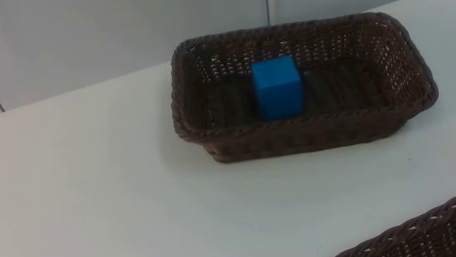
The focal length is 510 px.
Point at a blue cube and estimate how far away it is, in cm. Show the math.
Position in the image: (276, 76)
Opposite edges: (256, 93), (300, 83)
Size in the image = sqrt((300 - 256)^2 + (93 - 83)^2) = 45 px
Physical size ≈ 5.3 cm
Distance = focal length * physical size / size in the image = 510 * 5.3 / 45 = 60.1 cm
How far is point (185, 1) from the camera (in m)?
0.697
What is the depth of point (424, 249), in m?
0.462
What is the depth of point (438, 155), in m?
0.584
